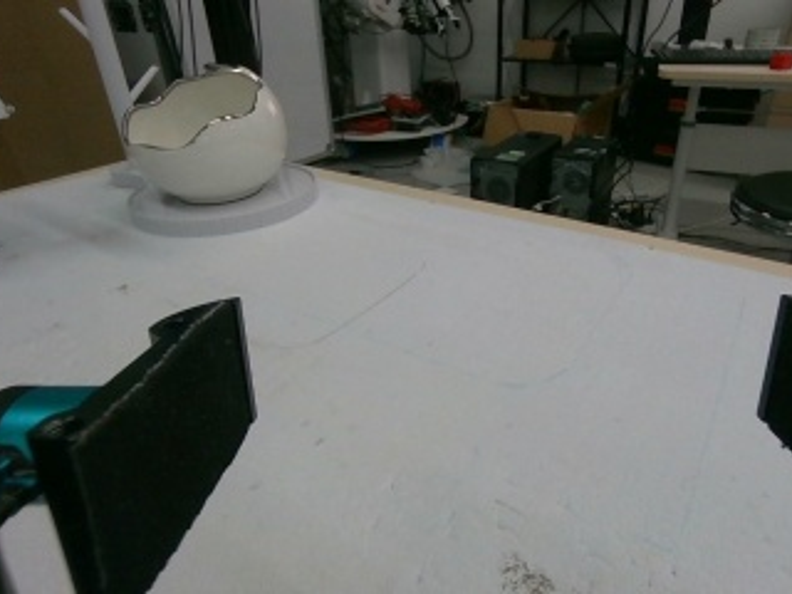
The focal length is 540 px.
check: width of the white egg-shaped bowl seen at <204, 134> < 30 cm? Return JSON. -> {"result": true}
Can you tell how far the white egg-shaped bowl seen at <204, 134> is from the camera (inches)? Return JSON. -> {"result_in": 16.3}
